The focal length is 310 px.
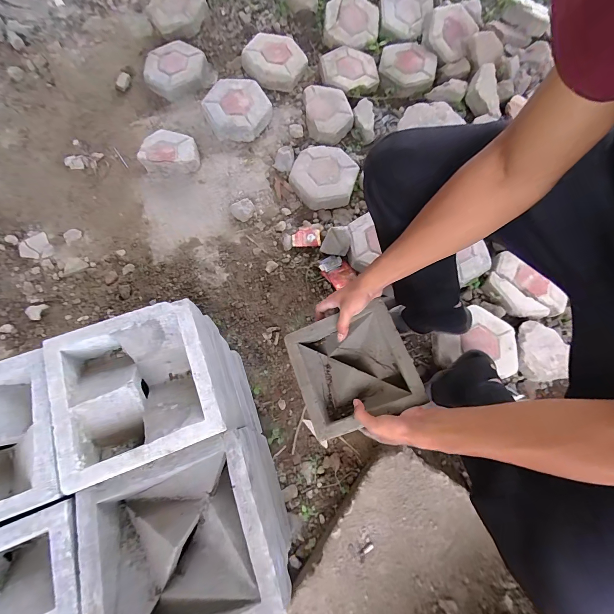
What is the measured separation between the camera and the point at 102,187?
97.2 centimetres

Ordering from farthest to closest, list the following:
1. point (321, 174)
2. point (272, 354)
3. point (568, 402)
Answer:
point (321, 174)
point (272, 354)
point (568, 402)

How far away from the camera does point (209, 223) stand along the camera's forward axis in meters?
0.936

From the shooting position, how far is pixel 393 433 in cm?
47.9

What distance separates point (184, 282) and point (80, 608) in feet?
2.292

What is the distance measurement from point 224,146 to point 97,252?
506 mm

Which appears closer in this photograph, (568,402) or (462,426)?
(568,402)

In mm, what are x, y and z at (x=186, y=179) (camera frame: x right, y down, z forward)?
(-375, -399, 968)

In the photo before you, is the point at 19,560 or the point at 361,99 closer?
the point at 19,560

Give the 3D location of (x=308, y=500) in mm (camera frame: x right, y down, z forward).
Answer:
(3, 444, 710)

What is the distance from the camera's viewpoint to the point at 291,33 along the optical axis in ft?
3.801

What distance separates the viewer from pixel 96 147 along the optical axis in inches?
39.73

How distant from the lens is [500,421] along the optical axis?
0.388 metres

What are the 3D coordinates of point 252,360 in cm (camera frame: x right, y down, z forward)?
(-14.4, 14.2, 82.1)

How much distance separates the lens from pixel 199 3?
1117mm

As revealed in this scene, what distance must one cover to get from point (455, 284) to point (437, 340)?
0.690 feet

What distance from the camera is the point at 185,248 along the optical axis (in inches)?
35.95

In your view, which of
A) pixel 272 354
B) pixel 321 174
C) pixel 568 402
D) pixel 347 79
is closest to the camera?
pixel 568 402

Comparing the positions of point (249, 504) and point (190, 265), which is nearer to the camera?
point (249, 504)

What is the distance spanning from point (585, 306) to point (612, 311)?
24 millimetres

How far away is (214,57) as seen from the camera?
110.0 centimetres

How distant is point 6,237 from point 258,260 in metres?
0.719

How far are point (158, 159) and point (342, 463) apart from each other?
0.988 metres
